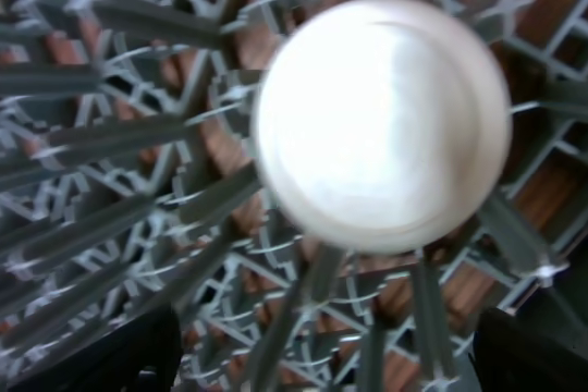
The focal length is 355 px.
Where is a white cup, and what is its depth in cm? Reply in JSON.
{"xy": [383, 120], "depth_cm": 7.2}
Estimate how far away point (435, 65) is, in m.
0.069
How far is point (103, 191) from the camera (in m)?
0.218
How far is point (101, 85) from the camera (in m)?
0.193
